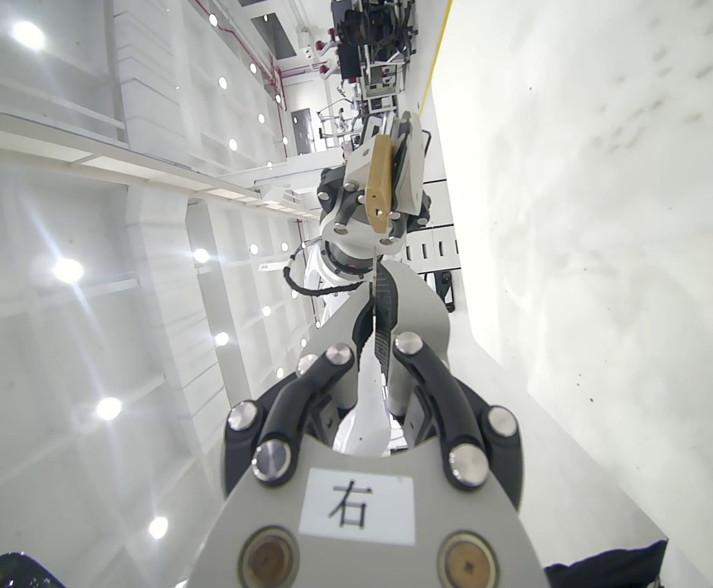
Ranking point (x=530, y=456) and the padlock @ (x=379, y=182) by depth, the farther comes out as point (x=530, y=456).
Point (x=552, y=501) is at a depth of 146 centimetres.
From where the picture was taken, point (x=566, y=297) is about 26 centimetres away.
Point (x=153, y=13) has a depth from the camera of 337 centimetres.
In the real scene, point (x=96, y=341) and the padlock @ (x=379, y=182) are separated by 412 centimetres, point to point.
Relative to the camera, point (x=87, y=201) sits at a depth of 293 centimetres.
